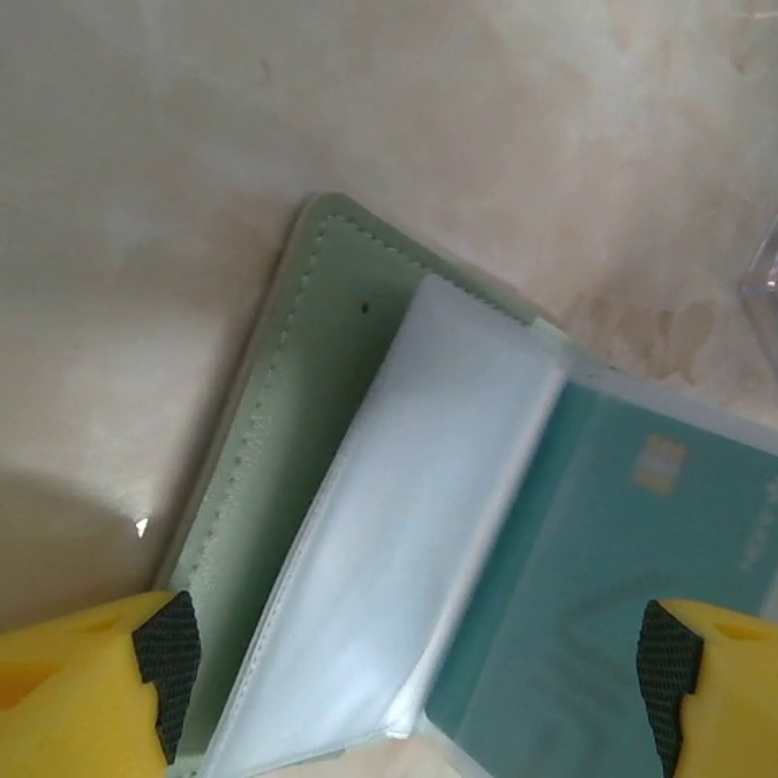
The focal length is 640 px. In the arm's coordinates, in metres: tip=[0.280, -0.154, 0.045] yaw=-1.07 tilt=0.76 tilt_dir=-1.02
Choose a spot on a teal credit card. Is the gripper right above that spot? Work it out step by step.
Teal credit card: pixel (642, 506)
Spot straight below the gripper: (332, 559)
Gap right in the picture: about 0.052 m
Gap up in the picture: about 0.000 m
Picture right, in the arm's axes = (cos(yaw), sin(yaw)) = (cos(-1.07), sin(-1.07)) = (0.480, -0.877)
Picture up, in the arm's axes = (-sin(yaw), cos(yaw)) = (0.877, 0.480)
Move = gap right * picture right + gap up * picture up = 0.052 * (0.480, -0.877) + 0.000 * (0.877, 0.480) = (0.025, -0.046) m
New position = tip + move = (0.280, -0.154) + (0.025, -0.046) = (0.305, -0.200) m
Length of the move = sqrt(0.025^2 + (-0.046)^2) = 0.052 m
Lined up (within 0.02 m)? 0.052 >= 0.02, so no
